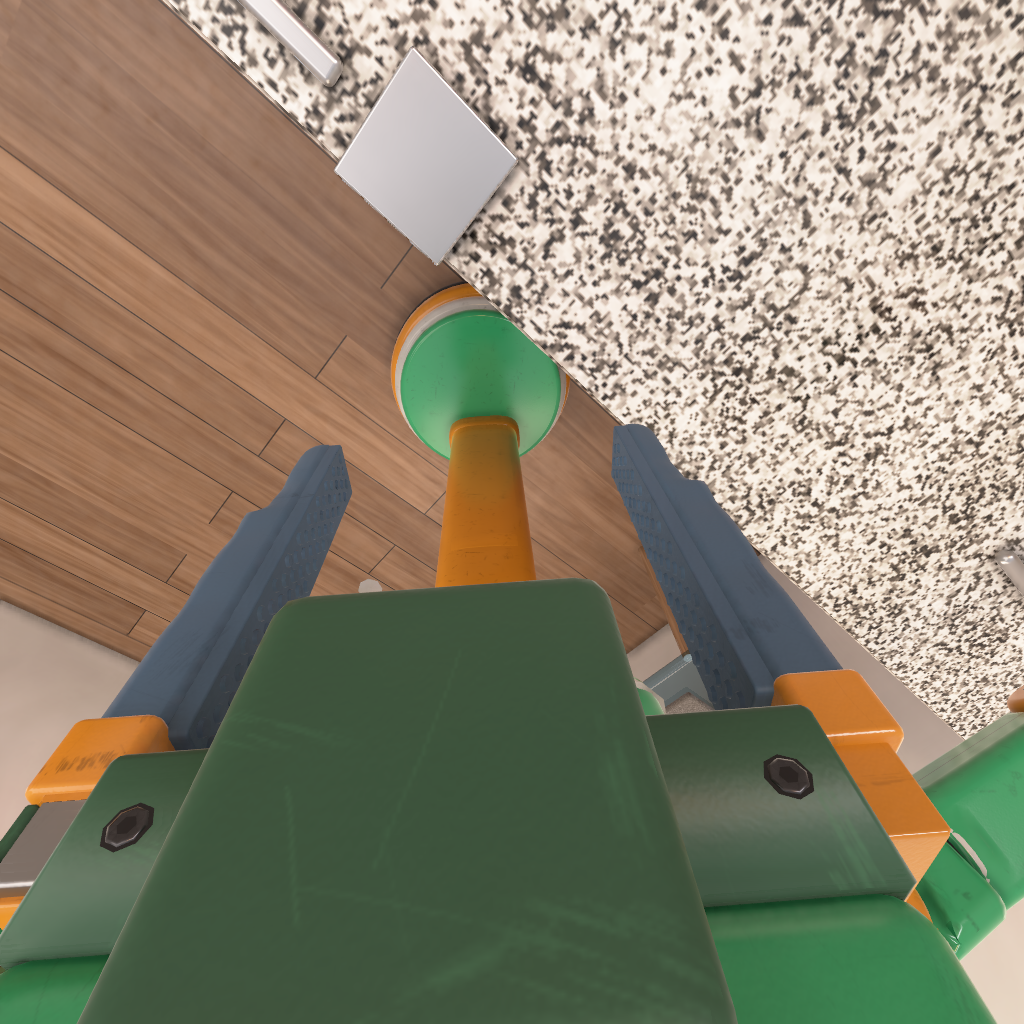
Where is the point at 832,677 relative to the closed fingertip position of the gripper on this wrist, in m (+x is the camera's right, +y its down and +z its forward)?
(0.055, 0.039, -0.091)

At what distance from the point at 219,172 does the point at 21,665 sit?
1.479 m

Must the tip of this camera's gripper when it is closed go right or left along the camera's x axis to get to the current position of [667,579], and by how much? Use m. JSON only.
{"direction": "right", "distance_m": 0.043}

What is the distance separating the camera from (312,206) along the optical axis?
1.163m

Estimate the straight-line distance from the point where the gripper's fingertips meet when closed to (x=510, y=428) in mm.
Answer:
1029

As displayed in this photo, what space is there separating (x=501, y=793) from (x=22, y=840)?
67mm

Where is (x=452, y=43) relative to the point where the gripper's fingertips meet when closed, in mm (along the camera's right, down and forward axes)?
(-28, -280, 177)

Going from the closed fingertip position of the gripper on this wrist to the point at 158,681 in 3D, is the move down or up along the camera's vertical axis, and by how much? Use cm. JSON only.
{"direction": "down", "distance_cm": 4.2}

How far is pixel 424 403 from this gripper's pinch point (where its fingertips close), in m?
1.063

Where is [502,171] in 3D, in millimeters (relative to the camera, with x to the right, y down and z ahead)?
(-6, -232, 372)

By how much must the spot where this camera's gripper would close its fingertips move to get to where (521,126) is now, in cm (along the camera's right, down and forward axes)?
(1.6, -24.4, 20.1)

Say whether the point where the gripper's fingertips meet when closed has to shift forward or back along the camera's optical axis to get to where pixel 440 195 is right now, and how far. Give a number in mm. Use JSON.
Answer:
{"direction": "forward", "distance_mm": 210}

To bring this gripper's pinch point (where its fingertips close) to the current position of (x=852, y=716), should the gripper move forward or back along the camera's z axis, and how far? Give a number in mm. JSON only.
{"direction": "back", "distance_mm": 96}

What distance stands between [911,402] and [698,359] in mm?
204

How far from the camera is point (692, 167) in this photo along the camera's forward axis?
0.385 meters

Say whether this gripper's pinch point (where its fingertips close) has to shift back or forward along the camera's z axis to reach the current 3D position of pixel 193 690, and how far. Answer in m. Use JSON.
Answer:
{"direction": "back", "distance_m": 0.084}

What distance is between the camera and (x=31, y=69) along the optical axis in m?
1.027

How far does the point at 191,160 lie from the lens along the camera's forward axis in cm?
111.1

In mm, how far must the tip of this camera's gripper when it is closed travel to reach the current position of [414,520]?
1440

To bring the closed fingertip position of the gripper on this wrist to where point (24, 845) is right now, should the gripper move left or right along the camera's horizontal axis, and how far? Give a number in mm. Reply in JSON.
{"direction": "left", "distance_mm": 46}
